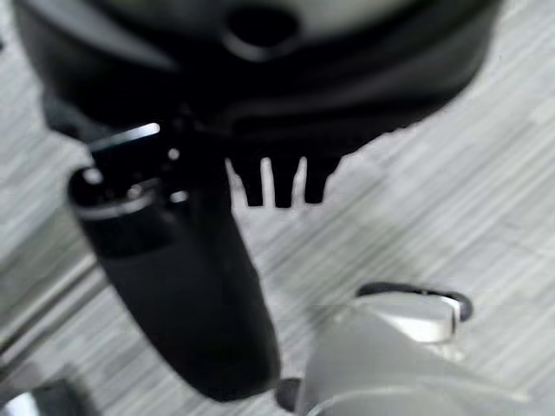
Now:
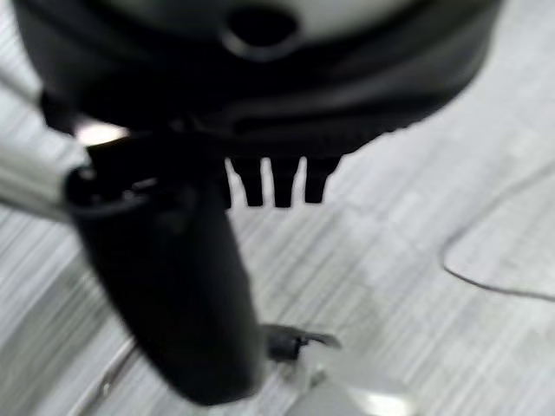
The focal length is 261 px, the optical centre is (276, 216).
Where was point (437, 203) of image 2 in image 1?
[446, 156]
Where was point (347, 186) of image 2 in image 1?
hidden
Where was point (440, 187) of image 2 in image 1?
[452, 141]
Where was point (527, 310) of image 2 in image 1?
[517, 272]
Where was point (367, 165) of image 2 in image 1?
hidden
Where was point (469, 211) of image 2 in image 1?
[477, 168]
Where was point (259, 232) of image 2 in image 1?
hidden
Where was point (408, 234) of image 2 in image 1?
[409, 181]
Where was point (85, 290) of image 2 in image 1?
hidden
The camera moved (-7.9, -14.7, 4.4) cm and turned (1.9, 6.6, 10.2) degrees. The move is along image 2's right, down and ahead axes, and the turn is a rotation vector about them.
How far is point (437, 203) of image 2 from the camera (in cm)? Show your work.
Match in image 1: (446, 156)
Lens distortion: small
Without the rotation = (446, 156) rotated by (-1.9, -6.6, -10.2) degrees = (394, 144)
Parallax in y = 144 - 203 = -59 px
Pixels from centre = 144 - 216 = -72 px
Depth = (focal length * move down - pixels from centre * move ahead) / parallax = (261 * (-14.7) - (-72) * 4.4) / (-59) = (-3836.7 - (-316.8)) / (-59) = -3519.9 / (-59) = 59.7 cm
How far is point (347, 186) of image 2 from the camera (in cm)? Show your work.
Match in image 1: hidden, so can't triangulate
Estimated depth ≈ 62.4 cm
